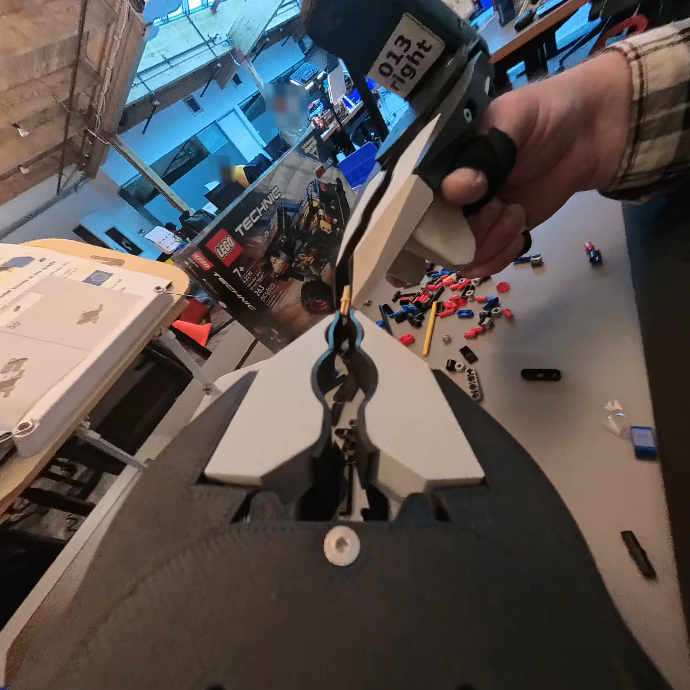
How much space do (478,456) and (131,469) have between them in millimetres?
623

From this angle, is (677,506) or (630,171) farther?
(630,171)

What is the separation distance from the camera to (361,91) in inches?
49.74

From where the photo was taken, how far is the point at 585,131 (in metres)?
0.17

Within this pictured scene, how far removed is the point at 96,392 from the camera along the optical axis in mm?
287

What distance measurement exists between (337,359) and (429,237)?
0.755 feet

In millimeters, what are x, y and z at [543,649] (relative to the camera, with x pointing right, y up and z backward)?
(27, -41, -39)

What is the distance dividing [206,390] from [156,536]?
458mm

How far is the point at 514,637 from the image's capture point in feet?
0.13

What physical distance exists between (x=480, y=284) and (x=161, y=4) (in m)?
4.96

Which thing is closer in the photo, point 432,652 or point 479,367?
point 432,652

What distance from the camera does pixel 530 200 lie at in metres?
0.19

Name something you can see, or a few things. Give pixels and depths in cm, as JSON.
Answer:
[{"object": "small tan pin", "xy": [345, 299], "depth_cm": 14.2}, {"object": "stand", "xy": [55, 336], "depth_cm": 30.6}, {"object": "lego box", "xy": [268, 261], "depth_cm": 33.9}]

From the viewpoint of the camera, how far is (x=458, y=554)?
4.8cm

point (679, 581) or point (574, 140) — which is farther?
point (574, 140)

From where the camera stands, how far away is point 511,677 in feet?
0.12

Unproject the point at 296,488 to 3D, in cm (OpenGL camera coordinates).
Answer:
(-1.2, -3.5, -7.0)

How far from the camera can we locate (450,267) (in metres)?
0.16
